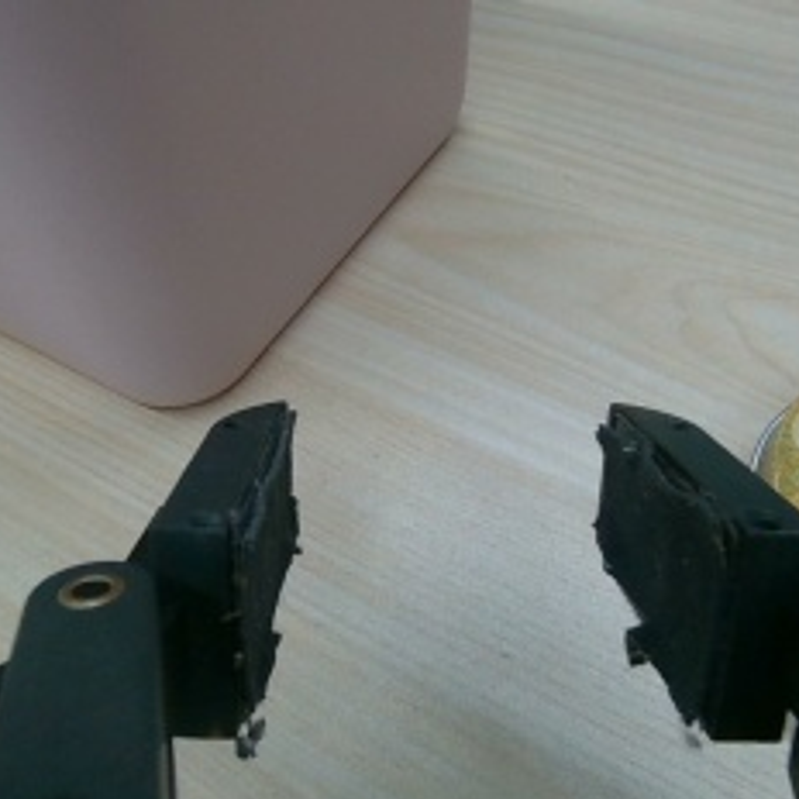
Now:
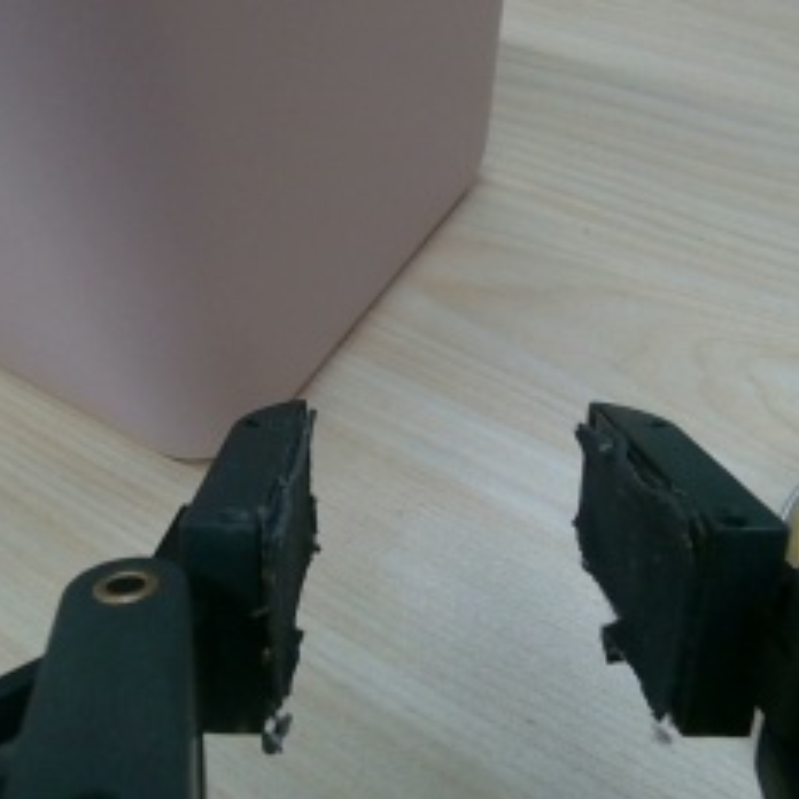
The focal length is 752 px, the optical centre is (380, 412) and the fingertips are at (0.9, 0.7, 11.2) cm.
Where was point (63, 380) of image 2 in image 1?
[36, 329]
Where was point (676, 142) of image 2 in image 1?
[660, 89]
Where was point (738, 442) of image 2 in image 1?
[717, 380]
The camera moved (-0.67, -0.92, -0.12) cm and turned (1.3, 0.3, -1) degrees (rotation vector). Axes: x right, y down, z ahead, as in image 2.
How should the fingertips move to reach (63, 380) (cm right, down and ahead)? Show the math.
Same point in image 1: (36, 329)
Lens distortion: small
Corrected for the turn = (36, 329) rotated by (-1.3, -0.3, 1) degrees = (33, 340)
Parallax in y = 340 - 380 = -40 px
Pixels from centre = 340 - 412 = -72 px
Depth = (focal length * move down - pixels from centre * move ahead) / parallax = (752 * (-0.92) - (-72) * (-0.12)) / (-40) = (-691.84 - 8.64) / (-40) = -700.48 / (-40) = 17.5 cm
Right of the camera = (x - centre x) * depth / focal length = (63 - 380) * 17.5 / 752 = -7.4 cm
Down from the camera = (y - centre y) * depth / focal length = (380 - 412) * 17.5 / 752 = -0.7 cm
Offset = (right, down, depth) - fingertips = (-7.4, -0.7, 17.5) - (0.9, 0.7, 11.2) = (-8.3, -1.4, 6.3) cm
Between the fingers? no
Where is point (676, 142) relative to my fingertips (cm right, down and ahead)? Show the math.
Same point in image 1: (660, 89)
Lens distortion: small
Corrected for the turn = (660, 89) rotated by (-1.3, -0.3, 1) degrees = (658, 114)
Parallax in y = 114 - 142 = -28 px
Pixels from centre = 114 - 412 = -298 px
Depth = (focal length * move down - pixels from centre * move ahead) / parallax = (752 * (-0.92) - (-298) * (-0.12)) / (-28) = (-691.84 - 35.76) / (-28) = -727.6 / (-28) = 26.0 cm
Right of the camera = (x - centre x) * depth / focal length = (676 - 380) * 26.0 / 752 = 10.2 cm
Down from the camera = (y - centre y) * depth / focal length = (142 - 412) * 26.0 / 752 = -9.3 cm
Offset = (right, down, depth) - fingertips = (10.2, -9.3, 26.0) - (0.9, 0.7, 11.2) = (9.3, -10.0, 14.8) cm
Between the fingers? no
